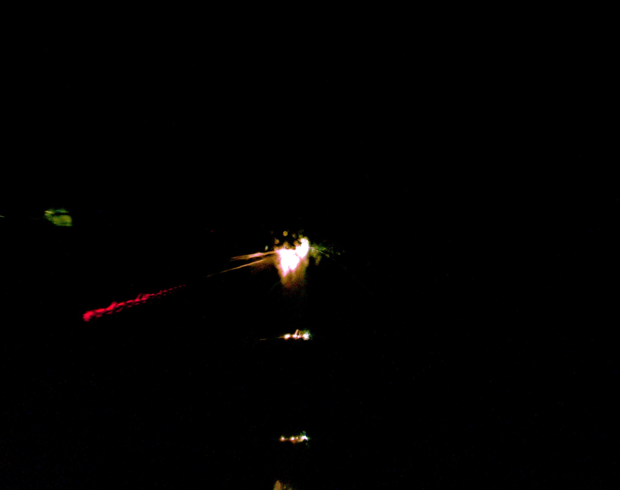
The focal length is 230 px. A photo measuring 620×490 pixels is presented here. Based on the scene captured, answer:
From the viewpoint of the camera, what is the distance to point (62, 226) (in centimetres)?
654

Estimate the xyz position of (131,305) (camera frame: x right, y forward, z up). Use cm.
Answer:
(-224, 284, -75)

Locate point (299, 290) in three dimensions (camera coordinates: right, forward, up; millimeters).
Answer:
(-507, 7887, -1565)

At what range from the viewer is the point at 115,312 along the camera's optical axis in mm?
2629

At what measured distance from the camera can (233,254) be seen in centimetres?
1843

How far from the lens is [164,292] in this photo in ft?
11.4

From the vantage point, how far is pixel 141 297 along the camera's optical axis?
10.0 feet

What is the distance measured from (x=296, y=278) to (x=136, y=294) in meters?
7.84

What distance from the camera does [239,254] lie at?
782 inches

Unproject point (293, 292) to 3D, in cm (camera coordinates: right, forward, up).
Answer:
(-69, 764, -158)

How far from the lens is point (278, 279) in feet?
33.6

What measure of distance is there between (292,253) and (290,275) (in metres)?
21.8

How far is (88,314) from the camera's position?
234 centimetres

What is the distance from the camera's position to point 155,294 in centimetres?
329
